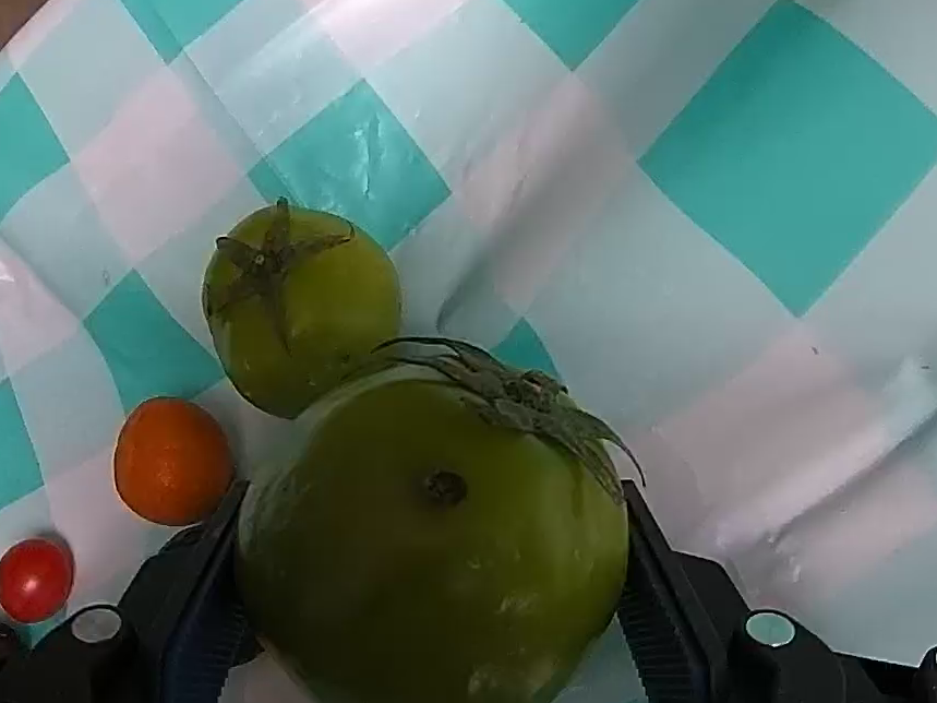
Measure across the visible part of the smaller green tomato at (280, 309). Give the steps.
Actual span ≈ 5.7 cm
Endpoints: (218, 357), (372, 239)
Span in pixels = √((372 − 218)² + (357 − 239)²) = 194 px
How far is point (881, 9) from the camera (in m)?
0.103
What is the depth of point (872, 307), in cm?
11.9
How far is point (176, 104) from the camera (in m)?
0.228
